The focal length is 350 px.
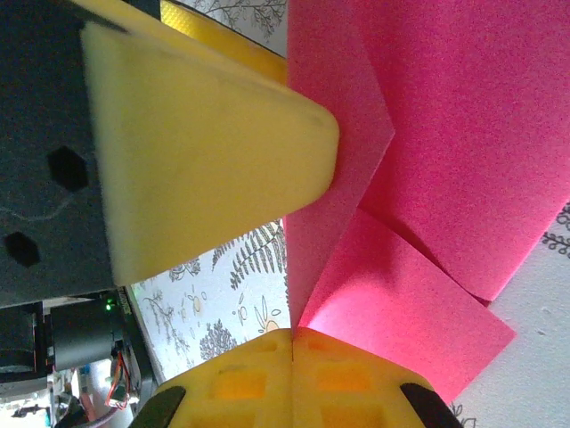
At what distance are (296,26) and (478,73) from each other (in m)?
0.05

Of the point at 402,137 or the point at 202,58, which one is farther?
the point at 402,137

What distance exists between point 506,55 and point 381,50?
0.095 ft

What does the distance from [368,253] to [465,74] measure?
0.161 feet

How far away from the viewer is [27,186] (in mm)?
47

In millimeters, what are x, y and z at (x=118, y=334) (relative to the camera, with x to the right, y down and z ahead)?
(-169, 121, 344)

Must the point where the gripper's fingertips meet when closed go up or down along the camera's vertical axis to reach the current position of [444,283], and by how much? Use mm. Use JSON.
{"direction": "up", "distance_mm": 19}

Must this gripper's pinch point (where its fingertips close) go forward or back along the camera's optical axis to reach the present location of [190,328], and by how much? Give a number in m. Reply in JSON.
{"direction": "forward", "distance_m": 0.124}

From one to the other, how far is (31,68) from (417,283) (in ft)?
0.28

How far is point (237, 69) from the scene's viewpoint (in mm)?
51

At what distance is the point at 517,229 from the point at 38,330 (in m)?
0.39

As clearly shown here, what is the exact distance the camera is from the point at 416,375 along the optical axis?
65 mm

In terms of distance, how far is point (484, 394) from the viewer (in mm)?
74

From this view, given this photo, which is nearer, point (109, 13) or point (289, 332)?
point (109, 13)

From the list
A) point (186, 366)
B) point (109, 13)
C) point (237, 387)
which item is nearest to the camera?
point (109, 13)

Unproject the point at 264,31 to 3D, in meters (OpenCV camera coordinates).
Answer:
(-0.009, -0.070, 0.133)

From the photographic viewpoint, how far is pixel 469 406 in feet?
0.25

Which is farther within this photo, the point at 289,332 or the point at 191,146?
the point at 289,332

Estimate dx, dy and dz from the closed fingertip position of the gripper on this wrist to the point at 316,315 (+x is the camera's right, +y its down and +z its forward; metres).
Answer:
(0.008, -0.002, 0.022)

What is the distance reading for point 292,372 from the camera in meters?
0.07

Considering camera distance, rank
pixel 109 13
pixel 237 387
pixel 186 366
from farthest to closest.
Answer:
pixel 186 366 > pixel 237 387 > pixel 109 13

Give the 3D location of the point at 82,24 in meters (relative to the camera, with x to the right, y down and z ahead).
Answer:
(-0.023, -0.021, 0.038)

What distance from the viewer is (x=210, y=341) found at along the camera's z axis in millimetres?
192

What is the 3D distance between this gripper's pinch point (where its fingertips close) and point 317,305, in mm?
24

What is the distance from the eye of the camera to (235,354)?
0.07 m

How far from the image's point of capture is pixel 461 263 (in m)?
0.08

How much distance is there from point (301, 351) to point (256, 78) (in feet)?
0.18
